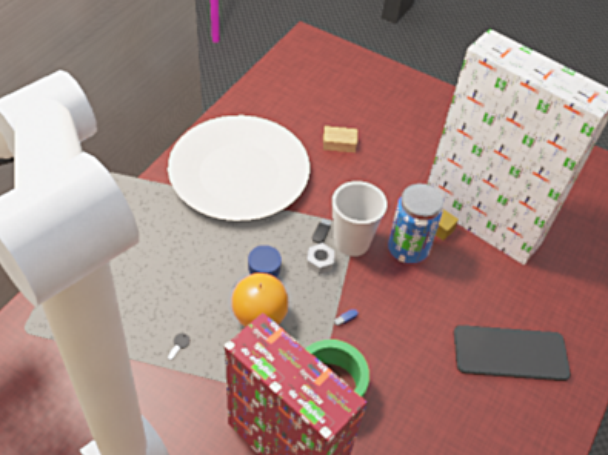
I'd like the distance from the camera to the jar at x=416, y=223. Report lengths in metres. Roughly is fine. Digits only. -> 1.06
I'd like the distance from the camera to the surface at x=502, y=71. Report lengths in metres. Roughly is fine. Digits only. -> 0.96
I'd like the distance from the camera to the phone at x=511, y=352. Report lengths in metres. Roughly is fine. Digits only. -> 1.05
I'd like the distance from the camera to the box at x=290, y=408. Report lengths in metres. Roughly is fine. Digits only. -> 0.76
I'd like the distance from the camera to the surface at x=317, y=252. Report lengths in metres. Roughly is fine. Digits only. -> 1.13
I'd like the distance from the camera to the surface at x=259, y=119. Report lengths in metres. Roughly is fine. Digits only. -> 1.28
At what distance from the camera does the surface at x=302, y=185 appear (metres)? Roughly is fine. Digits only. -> 1.20
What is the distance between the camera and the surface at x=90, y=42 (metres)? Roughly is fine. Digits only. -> 1.39
